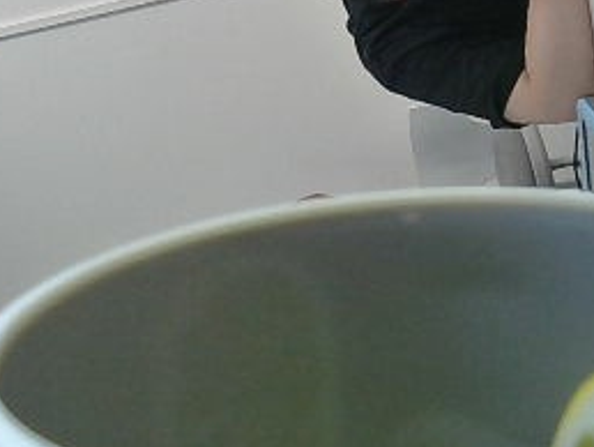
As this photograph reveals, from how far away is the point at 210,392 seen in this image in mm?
133

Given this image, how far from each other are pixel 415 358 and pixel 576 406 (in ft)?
0.070

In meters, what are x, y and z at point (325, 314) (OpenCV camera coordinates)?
(0.004, 0.012, 0.137)

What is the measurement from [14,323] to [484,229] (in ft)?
0.194

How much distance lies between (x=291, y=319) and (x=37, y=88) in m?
2.684

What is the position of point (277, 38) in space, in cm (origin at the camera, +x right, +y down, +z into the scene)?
(-4.9, -47.0, 269.1)

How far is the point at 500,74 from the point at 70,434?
1.340 m

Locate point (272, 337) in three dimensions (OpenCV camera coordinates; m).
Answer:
(-0.003, 0.014, 0.136)

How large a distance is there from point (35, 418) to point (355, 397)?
0.042m

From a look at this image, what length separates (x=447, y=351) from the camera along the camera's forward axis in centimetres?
13.9

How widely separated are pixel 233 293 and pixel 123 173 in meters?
2.741

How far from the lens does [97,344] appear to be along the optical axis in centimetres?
12.5

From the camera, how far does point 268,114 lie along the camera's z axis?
278.4 centimetres

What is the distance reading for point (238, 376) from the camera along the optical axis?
0.135 meters

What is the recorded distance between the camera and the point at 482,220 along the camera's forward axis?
137 mm

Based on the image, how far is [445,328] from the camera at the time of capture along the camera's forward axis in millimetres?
138

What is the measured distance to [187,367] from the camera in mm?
132

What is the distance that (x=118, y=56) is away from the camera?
2.690m
